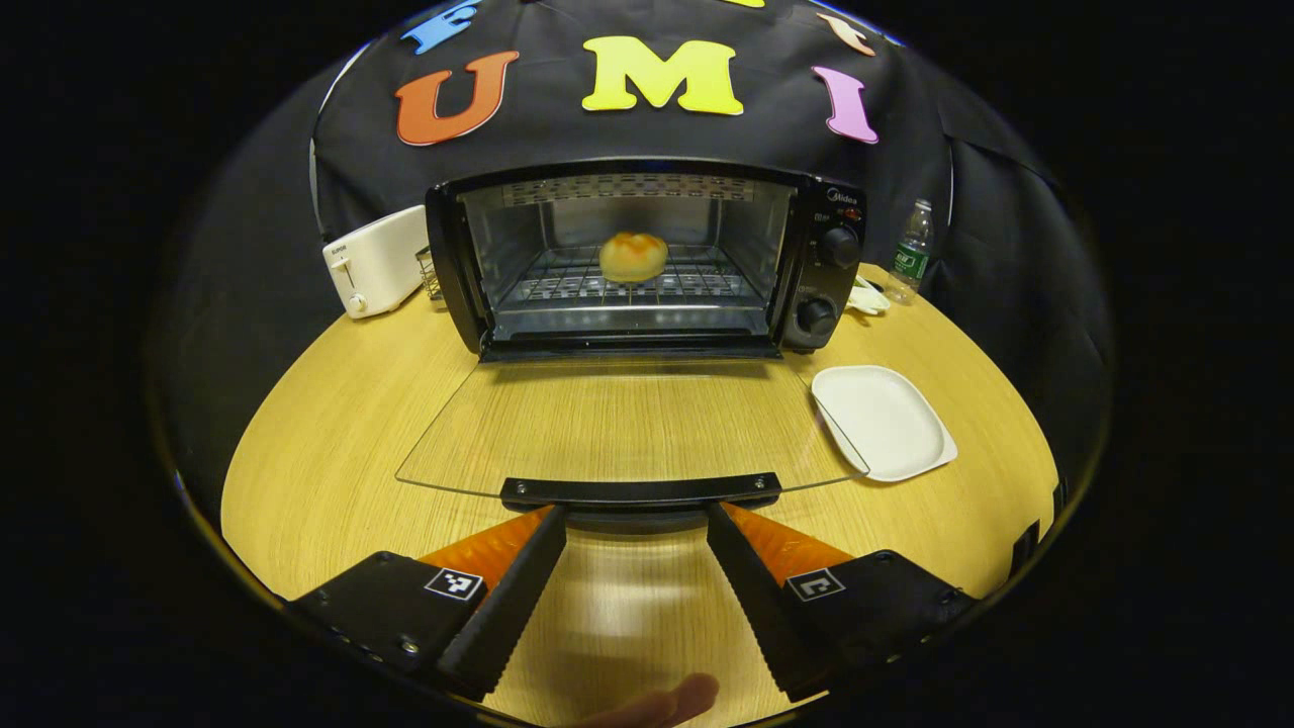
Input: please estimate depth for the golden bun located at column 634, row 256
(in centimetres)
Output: approx. 27.2 centimetres
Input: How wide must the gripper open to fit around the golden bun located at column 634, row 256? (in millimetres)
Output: approx. 63 millimetres
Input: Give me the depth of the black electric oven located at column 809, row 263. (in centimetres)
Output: approx. 19.7 centimetres
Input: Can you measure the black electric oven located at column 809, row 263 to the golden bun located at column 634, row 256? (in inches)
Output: approx. 5.9 inches
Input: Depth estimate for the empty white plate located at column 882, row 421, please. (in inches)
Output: approx. 8.2 inches
